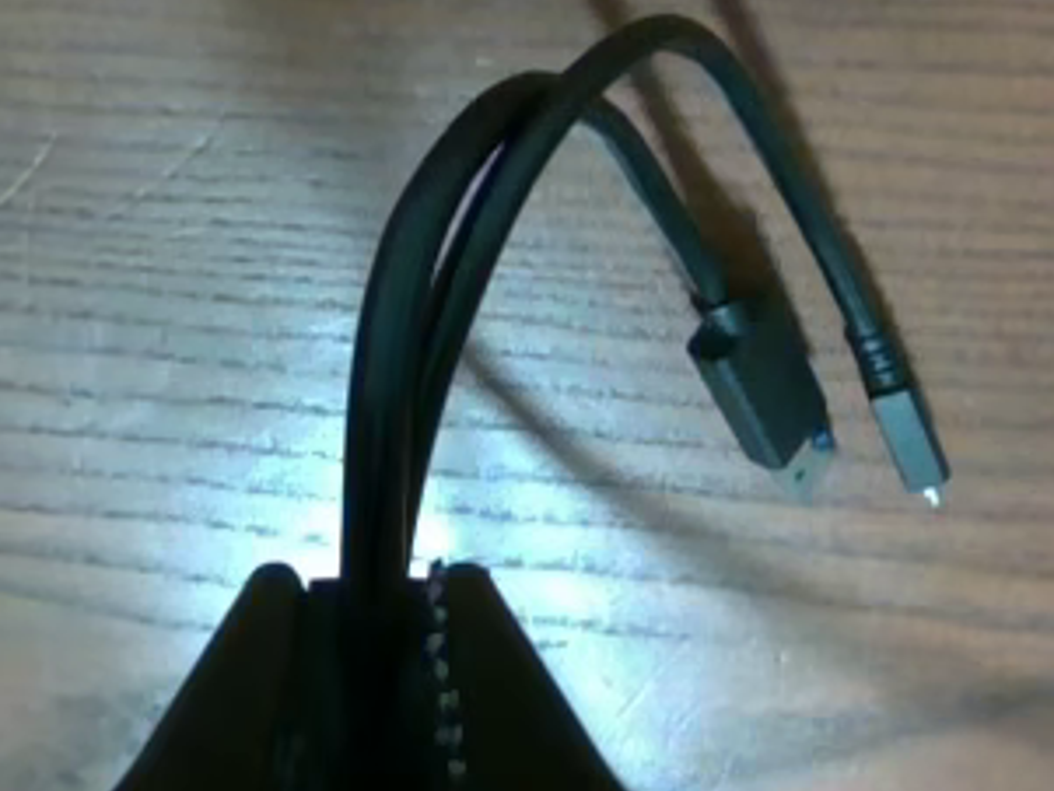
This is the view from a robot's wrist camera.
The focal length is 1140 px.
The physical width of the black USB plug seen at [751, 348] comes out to 1.6 centimetres.
